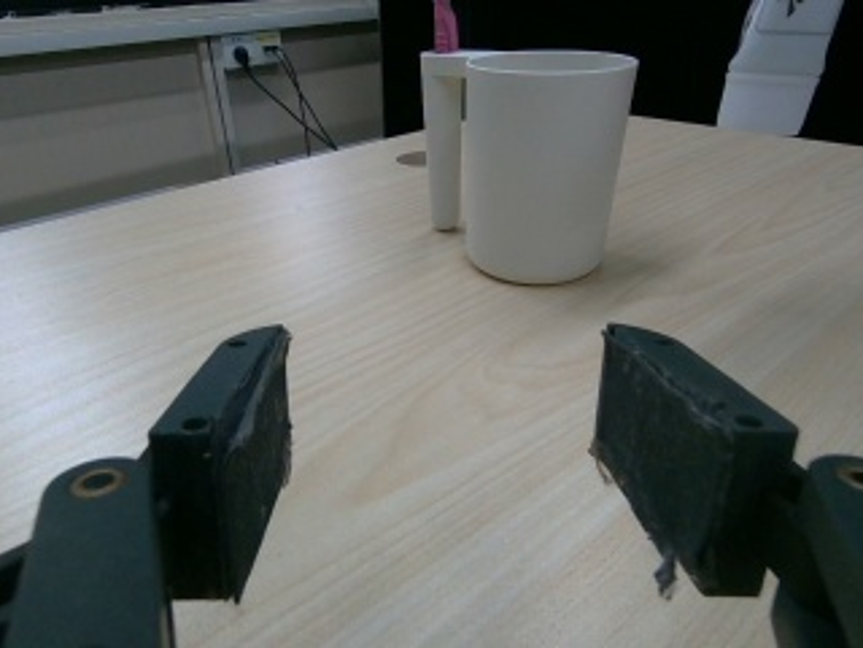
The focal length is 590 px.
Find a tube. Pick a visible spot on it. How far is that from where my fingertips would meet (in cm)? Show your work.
Where the fingertips would meet: at (449, 362), depth ≈ 11.4 cm
Tube: at (780, 63), depth ≈ 19.8 cm
Forward = object depth - fingertip depth = 19.8 - 11.4 = 8.4 cm
Right of the fingertips ≈ 12.0 cm
Down from the fingertips ≈ -9.6 cm
Distance = √(forward² + right² + down²) = √(8.4² + 12.0² + (-9.6)²) = 17.5 cm
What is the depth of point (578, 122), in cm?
24.0
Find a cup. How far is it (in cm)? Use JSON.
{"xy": [548, 163], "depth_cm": 25.0}
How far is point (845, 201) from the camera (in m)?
0.36
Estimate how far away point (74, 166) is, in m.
1.35
